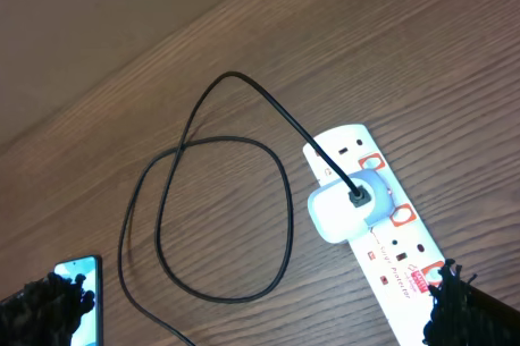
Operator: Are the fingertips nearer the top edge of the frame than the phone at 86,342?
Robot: yes
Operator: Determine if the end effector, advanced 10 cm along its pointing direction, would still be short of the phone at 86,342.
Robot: yes
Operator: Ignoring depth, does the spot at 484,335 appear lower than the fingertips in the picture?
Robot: yes
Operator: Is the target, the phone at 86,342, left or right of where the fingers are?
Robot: left
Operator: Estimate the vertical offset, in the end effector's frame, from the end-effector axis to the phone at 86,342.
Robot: down 30.3 cm
